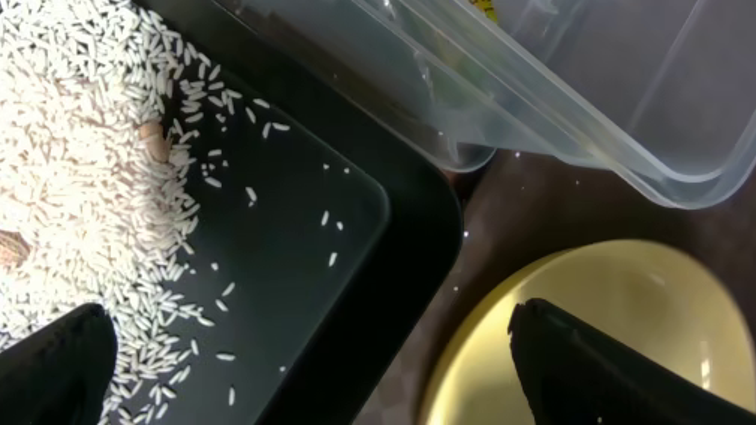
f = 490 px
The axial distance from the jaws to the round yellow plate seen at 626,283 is 0.120m.
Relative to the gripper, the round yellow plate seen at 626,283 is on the right.
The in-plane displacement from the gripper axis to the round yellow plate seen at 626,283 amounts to 0.161m to the right and 0.092m down.
